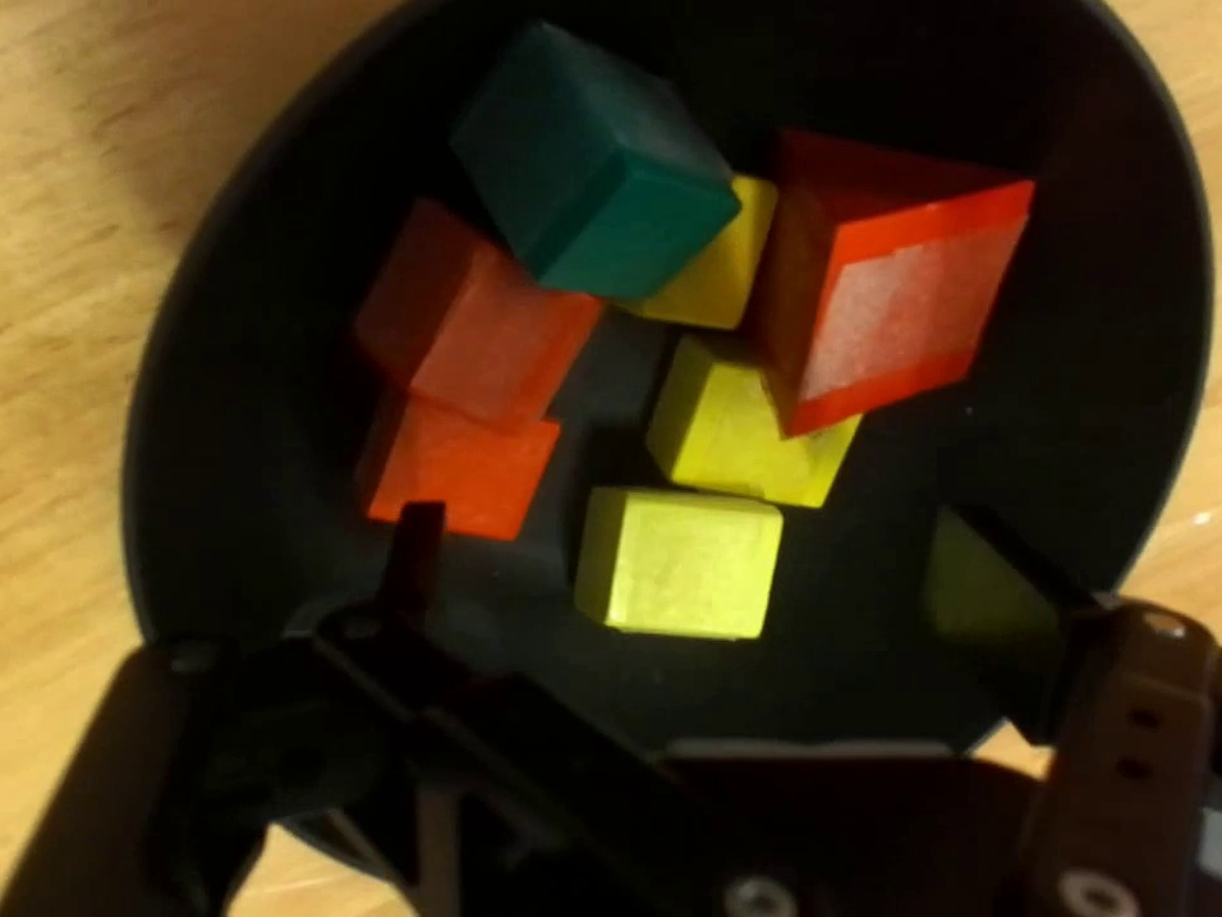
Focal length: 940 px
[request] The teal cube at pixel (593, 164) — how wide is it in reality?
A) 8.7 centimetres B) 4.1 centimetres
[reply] B)
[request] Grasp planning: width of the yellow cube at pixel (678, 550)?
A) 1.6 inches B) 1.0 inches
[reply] A)
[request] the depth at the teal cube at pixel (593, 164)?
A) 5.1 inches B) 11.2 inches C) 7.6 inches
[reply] A)
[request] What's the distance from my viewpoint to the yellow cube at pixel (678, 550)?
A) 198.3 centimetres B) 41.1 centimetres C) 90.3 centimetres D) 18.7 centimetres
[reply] D)
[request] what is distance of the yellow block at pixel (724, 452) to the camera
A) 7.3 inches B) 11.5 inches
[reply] A)
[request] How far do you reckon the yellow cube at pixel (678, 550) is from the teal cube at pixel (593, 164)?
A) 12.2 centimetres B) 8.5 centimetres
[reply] B)
